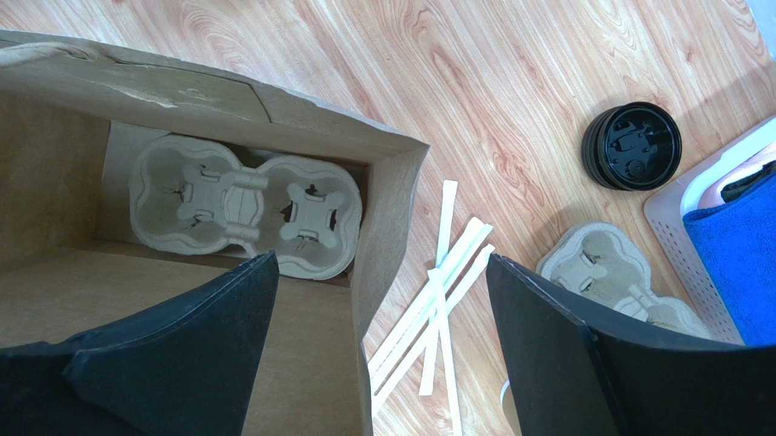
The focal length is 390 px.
The loose black lid: how wide in centimetres?
Answer: 9.8 cm
How much distance separates the camera from the pulp cup carrier in centimetres?
Answer: 37.3 cm
Estimate the distance between the camera and the loose black lid. [centimetres]
Answer: 41.1 cm
How far does the white basket lie from the point of view of this shot in centimetres?
Answer: 34.4 cm
